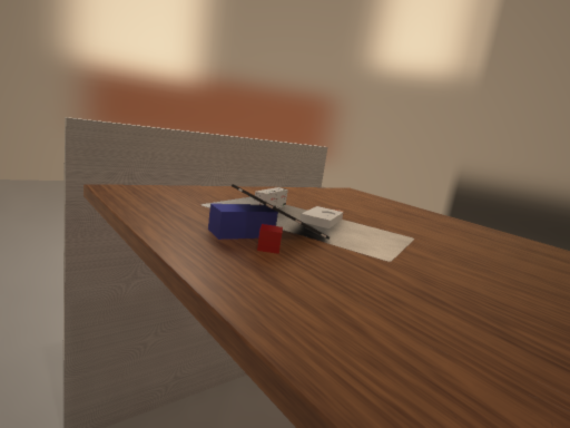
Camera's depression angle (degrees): 13°
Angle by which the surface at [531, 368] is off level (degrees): 0°
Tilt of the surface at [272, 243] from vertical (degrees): 0°
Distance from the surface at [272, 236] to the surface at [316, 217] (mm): 216 mm
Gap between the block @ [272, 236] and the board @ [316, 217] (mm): 181 mm
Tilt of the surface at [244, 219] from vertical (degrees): 0°
